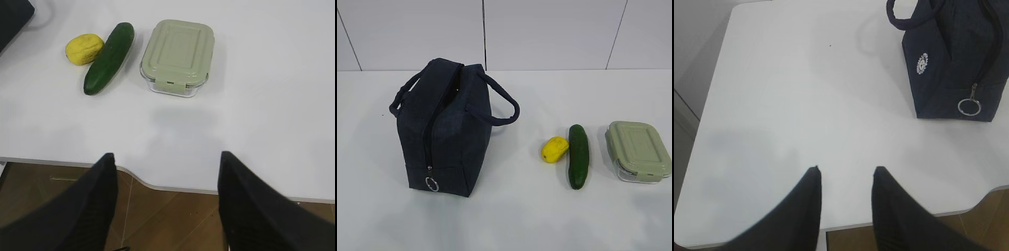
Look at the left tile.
Depth of the box at column 178, row 55 from the viewer?
Answer: roughly 395 mm
I'd like to know the width of the box at column 178, row 55.
Answer: roughly 105 mm
